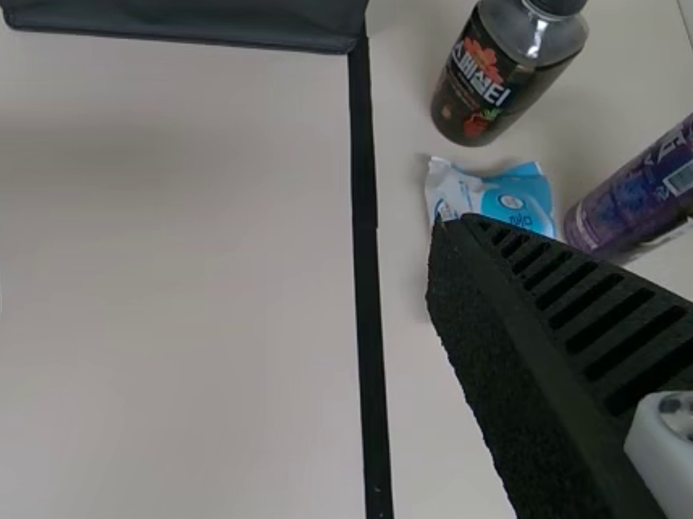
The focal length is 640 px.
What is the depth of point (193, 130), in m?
0.493
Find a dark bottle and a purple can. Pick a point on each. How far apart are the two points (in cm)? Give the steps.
Dark bottle: at (499, 65), depth ≈ 41.8 cm
Purple can: at (661, 191), depth ≈ 38.8 cm
Difference in the image plane ≈ 12.2 cm
Depth difference = 41.8 - 38.8 = 3.0 cm
Distance = sqrt(difference in the image plane^2 + depth difference^2) = sqrt(12.2^2 + 3.0^2) = 12.6 cm
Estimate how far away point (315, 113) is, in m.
0.509
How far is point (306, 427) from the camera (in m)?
0.409
